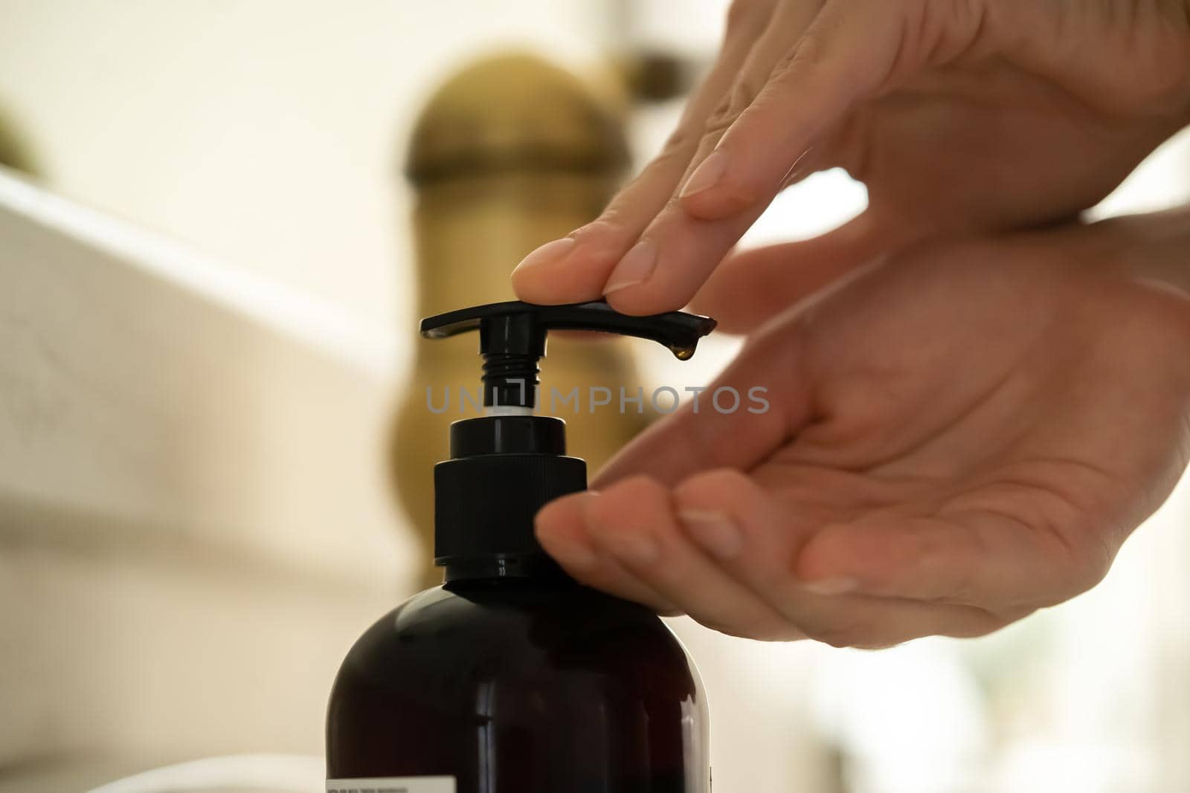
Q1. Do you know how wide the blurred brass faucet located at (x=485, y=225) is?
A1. ~6.7 centimetres

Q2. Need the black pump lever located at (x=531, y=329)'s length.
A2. ~5.8 centimetres

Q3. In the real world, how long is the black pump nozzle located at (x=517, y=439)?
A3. ~6.0 centimetres

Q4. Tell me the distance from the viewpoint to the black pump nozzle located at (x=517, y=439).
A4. ~31.8 centimetres

